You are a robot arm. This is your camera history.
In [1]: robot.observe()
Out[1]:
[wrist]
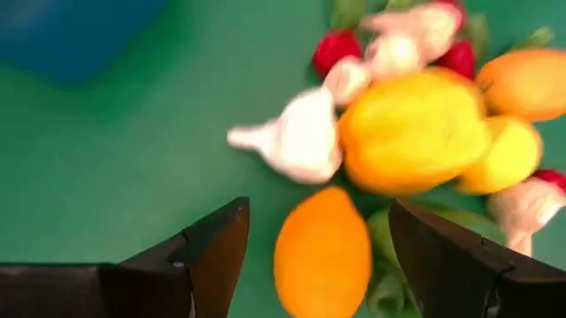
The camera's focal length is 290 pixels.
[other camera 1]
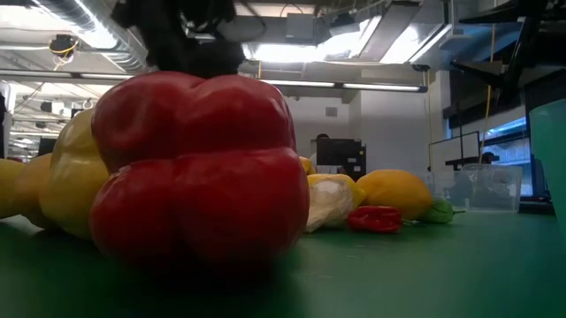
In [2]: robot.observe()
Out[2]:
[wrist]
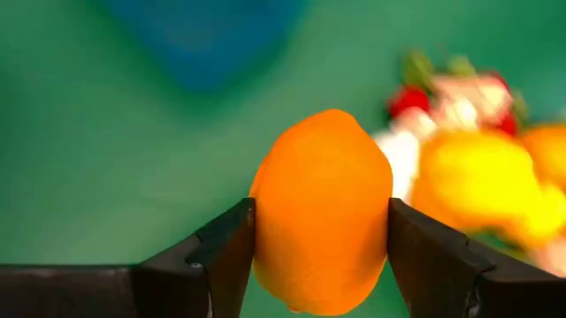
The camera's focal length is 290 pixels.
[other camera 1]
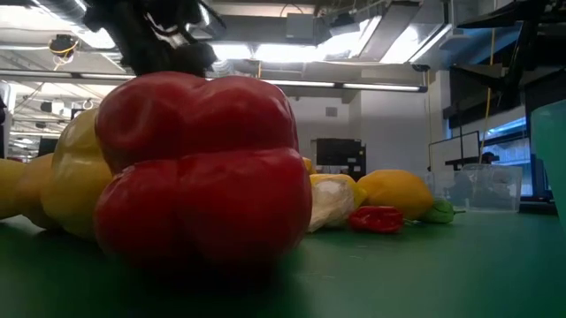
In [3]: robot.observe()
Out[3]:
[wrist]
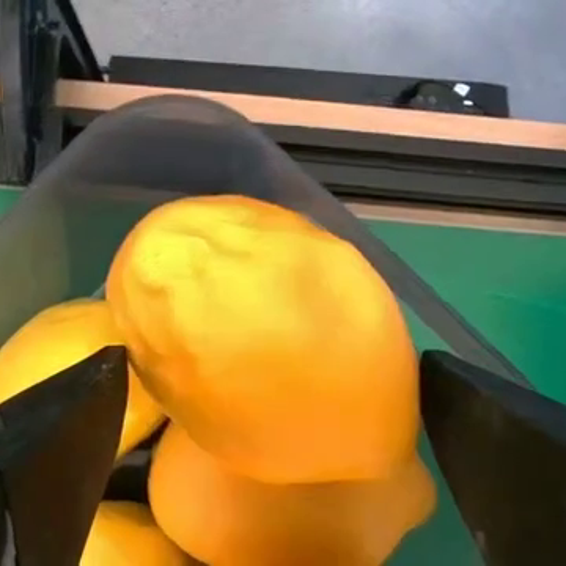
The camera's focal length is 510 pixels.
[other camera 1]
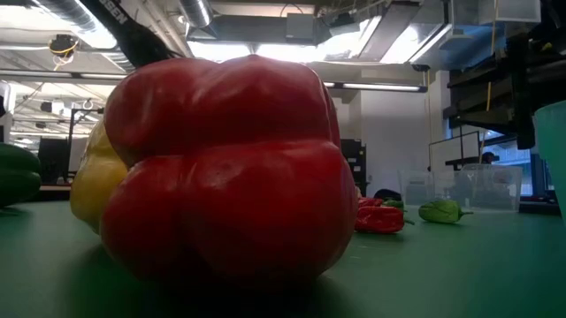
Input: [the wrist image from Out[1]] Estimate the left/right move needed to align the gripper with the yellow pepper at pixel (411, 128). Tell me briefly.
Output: 2.3 in to the right, roughly.
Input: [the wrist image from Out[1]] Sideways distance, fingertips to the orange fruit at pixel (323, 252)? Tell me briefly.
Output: Estimate: 0.4 in to the right.
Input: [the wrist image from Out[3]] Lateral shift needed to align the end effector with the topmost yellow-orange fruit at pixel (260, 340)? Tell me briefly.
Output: About 0.1 in to the left.
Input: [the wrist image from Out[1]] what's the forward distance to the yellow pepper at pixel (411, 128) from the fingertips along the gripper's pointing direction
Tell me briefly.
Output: 2.2 in.
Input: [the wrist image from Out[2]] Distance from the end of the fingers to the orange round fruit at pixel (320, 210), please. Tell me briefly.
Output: About 0.8 in.
